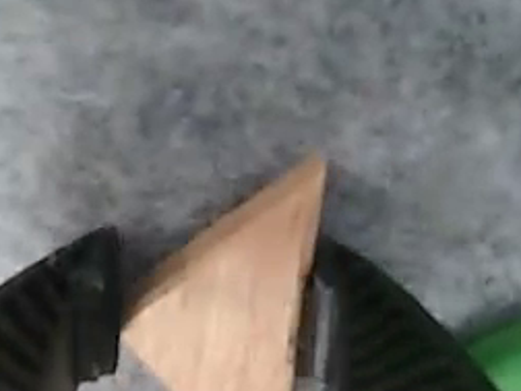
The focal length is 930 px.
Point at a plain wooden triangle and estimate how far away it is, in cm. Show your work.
Position in the image: (213, 327)
Edge pixels: (142, 301), (297, 325)
Apparent size = √((297 - 142)² + (325 - 301)²) = 157 px
Physical size ≈ 1.9 cm
Distance from the camera = focal length · physical size / apparent size = 930 · 1.9 / 157 = 11.3 cm
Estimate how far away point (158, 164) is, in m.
0.115
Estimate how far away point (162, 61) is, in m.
0.110
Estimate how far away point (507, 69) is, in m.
0.109
